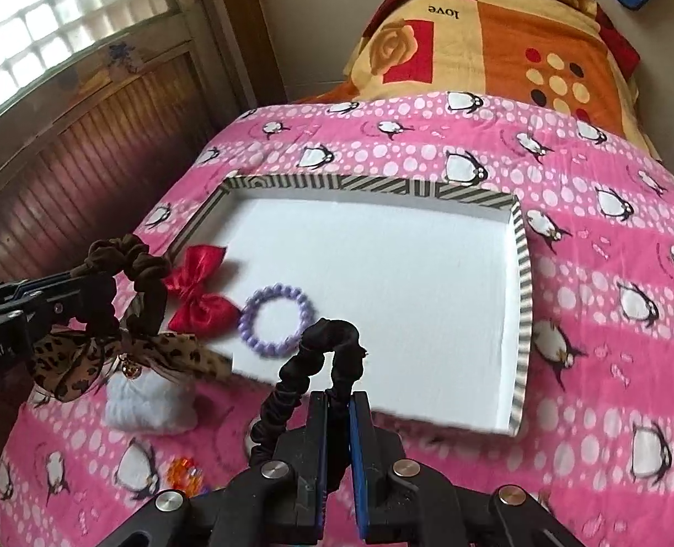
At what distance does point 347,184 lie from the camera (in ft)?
1.147

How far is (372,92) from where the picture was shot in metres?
0.537

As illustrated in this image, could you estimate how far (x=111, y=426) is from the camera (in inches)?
8.15

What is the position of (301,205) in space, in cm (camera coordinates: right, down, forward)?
(-3.9, -7.7, 37.7)

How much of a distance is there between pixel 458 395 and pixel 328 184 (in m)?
0.248

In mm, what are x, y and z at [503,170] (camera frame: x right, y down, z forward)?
(197, -128, 359)

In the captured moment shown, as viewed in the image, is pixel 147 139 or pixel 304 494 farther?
pixel 147 139

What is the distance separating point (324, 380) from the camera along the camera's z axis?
236 millimetres

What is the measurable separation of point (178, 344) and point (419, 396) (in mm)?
161

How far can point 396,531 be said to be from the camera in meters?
0.059

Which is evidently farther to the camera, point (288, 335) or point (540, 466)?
point (288, 335)

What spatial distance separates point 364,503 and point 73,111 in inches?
23.88

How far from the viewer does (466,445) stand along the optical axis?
19.0cm

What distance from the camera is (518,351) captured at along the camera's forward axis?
20.5cm

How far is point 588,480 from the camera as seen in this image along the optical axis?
0.497 feet

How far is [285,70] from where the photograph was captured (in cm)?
78.2

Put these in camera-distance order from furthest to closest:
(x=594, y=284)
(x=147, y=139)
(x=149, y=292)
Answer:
(x=147, y=139)
(x=594, y=284)
(x=149, y=292)

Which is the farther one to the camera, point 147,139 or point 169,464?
point 147,139

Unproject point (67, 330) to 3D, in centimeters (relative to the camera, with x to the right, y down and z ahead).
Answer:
(-13.7, 2.4, 13.1)

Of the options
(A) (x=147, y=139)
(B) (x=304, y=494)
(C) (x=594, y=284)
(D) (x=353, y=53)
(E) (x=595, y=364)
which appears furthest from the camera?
(D) (x=353, y=53)

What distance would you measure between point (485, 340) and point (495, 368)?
24mm

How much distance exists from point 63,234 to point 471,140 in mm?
612

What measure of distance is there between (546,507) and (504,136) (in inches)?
16.30
